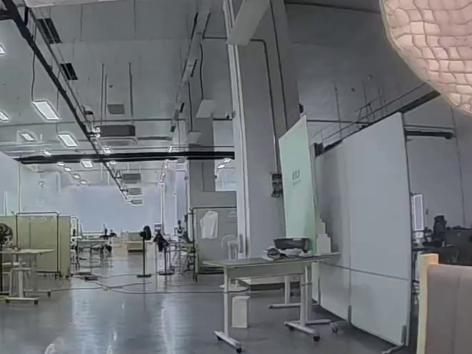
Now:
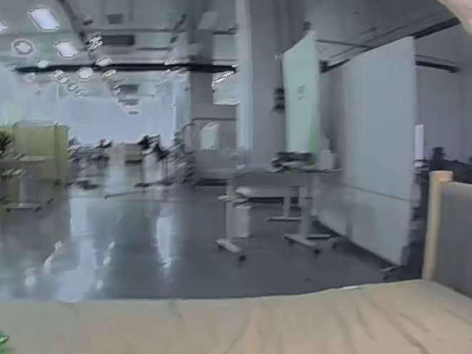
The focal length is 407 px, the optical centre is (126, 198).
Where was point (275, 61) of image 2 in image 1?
[272, 146]
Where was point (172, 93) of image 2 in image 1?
[173, 181]
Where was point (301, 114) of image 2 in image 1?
[297, 198]
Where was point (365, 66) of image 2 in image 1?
[358, 146]
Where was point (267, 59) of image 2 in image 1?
[264, 144]
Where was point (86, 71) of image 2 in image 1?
[88, 161]
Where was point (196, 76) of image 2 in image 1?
[195, 164]
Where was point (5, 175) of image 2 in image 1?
[4, 266]
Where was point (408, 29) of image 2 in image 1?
[398, 104]
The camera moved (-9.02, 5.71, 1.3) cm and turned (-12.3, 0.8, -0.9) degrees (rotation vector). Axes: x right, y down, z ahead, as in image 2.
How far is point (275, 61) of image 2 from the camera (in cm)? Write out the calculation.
Same point in image 1: (272, 146)
Lens distortion: too large to triangulate
Depth by eye ≈ 598.8 cm
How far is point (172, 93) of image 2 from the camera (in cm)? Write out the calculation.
Same point in image 1: (173, 181)
Lens distortion: small
Without the rotation = (173, 181) rotated by (12.3, -0.8, 0.9) degrees = (170, 92)
Parallax in x = 170 − 172 = -2 px, too small to triangulate
Depth by eye ≈ 746.7 cm
